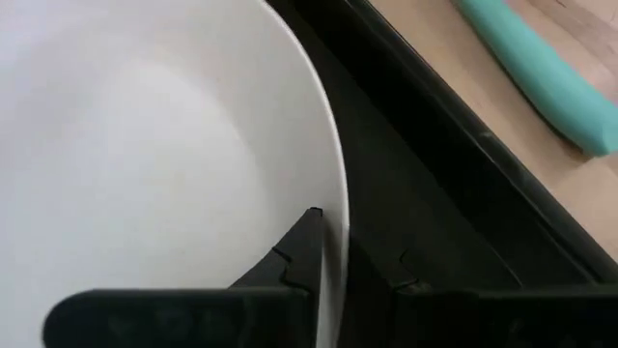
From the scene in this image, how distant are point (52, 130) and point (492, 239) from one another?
198mm

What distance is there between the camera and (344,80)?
0.495ft

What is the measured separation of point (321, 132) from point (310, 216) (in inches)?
1.13

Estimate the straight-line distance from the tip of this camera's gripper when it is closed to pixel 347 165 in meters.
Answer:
0.039

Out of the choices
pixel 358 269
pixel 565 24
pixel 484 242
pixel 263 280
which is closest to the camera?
pixel 263 280

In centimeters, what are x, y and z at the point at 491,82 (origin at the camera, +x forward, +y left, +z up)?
(14.4, -8.5, 4.2)

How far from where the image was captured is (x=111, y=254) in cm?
13.4

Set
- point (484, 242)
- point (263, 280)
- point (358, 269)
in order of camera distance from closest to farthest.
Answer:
1. point (263, 280)
2. point (358, 269)
3. point (484, 242)

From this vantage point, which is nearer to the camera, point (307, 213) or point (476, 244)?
point (307, 213)

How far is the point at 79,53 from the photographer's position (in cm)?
15.0

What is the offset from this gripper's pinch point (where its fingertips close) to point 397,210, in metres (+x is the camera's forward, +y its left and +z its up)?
(0.023, -0.027, 0.003)

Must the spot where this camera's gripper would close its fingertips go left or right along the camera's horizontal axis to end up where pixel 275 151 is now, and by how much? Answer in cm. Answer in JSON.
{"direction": "left", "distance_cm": 2.3}

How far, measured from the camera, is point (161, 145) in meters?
0.143

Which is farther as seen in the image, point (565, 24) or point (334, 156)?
point (565, 24)

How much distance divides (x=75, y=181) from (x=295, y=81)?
0.368ft

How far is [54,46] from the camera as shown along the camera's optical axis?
0.148 m

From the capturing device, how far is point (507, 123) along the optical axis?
13.8cm

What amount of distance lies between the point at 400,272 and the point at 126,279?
0.117 m

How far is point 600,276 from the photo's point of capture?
95mm

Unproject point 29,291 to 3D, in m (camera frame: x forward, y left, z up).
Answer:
(0.130, 0.116, -0.049)

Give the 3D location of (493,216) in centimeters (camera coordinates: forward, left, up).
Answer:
(11.6, -6.9, -1.6)

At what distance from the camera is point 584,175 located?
0.420 feet

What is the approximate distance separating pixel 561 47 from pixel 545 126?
0.041 metres

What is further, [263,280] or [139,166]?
[139,166]

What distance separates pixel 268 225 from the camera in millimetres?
127

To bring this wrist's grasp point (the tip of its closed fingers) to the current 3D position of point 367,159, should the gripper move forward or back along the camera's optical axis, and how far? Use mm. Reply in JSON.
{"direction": "forward", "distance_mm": 31}

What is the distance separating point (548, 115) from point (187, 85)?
0.160 metres
